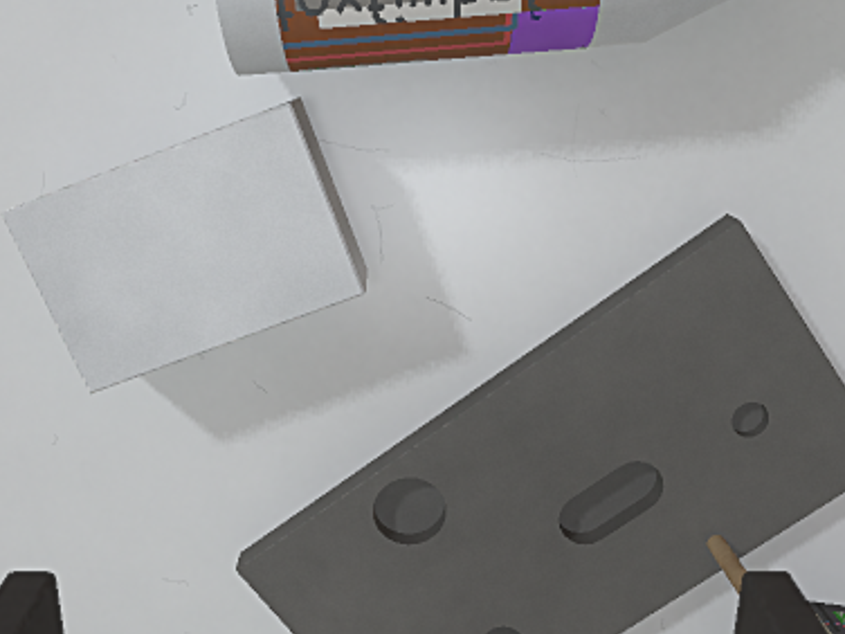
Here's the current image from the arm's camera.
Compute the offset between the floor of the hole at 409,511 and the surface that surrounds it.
about 0.8 cm

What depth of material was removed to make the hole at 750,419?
about 0.5 cm

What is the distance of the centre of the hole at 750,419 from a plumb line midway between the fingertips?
about 13.1 cm

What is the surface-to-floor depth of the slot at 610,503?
about 0.9 cm

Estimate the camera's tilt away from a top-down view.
about 15°

